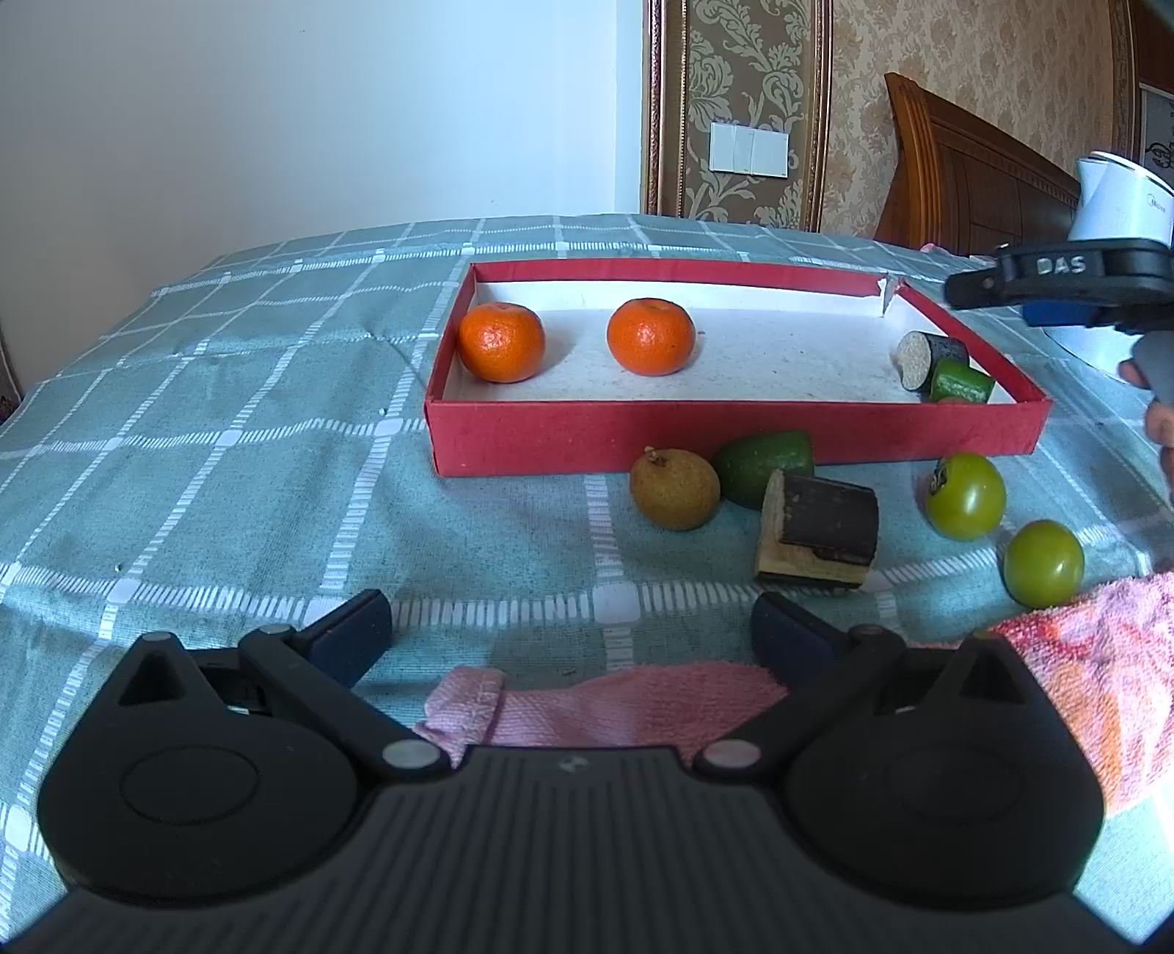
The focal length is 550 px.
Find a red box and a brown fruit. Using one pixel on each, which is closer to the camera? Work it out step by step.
Red box: at (797, 346), depth ~ 31.6 cm
Brown fruit: at (674, 488), depth ~ 17.6 cm
Comparison: 17.6 < 31.6
Closer to the camera: brown fruit
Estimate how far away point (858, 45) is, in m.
0.791
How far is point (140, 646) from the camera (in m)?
0.073
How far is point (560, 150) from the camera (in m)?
0.815
